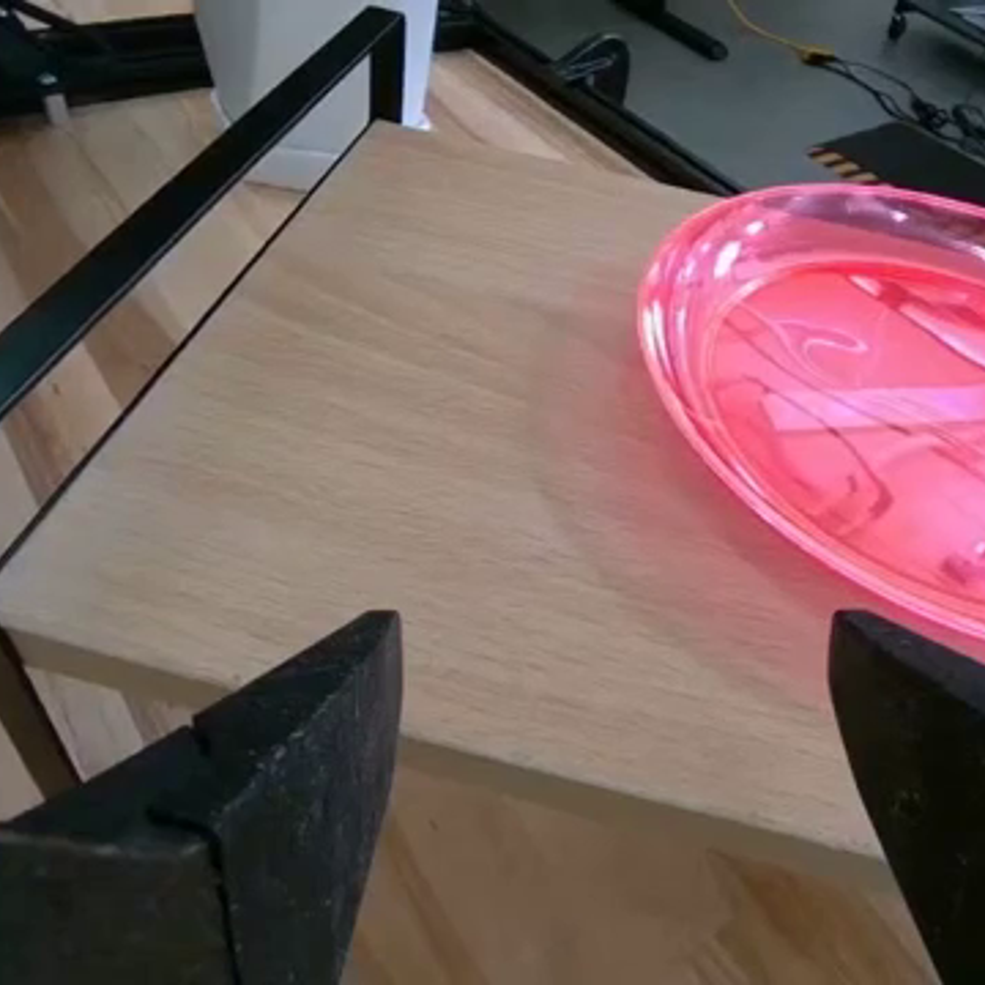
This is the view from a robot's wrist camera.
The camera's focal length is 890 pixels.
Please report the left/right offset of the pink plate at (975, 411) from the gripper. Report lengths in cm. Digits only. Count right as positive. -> +8.8
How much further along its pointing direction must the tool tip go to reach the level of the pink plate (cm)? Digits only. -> 10.3
